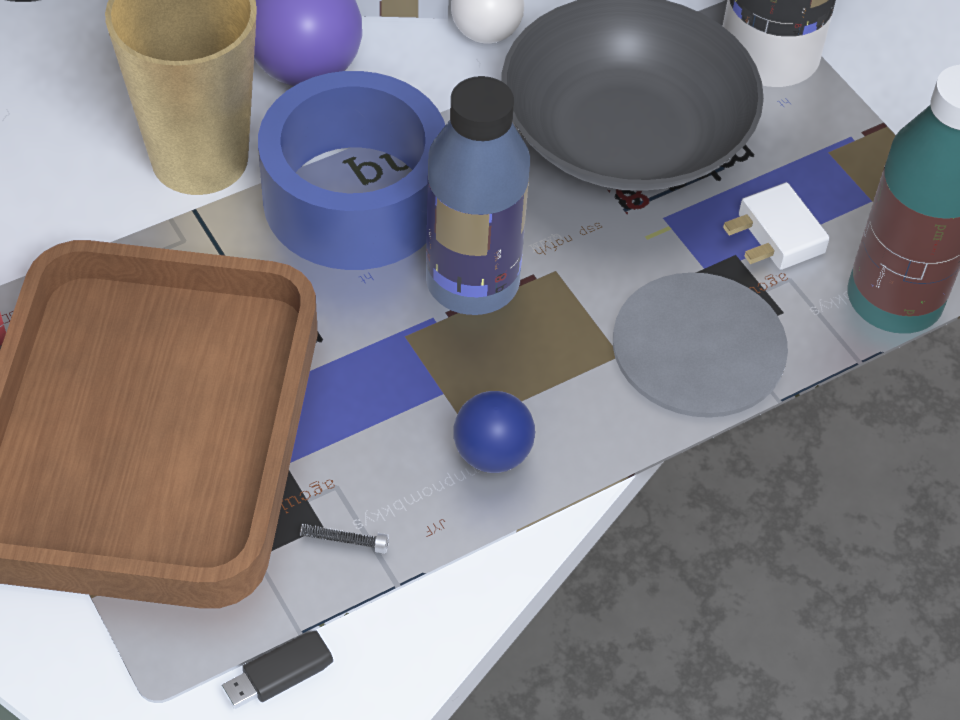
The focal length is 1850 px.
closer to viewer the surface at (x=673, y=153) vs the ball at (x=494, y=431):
the ball at (x=494, y=431)
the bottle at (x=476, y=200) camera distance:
89.0 centimeters
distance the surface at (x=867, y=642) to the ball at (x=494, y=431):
108.7 centimeters
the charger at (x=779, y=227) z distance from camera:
98.7 centimeters
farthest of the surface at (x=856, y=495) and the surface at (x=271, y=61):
the surface at (x=856, y=495)
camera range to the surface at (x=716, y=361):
94.6 centimeters
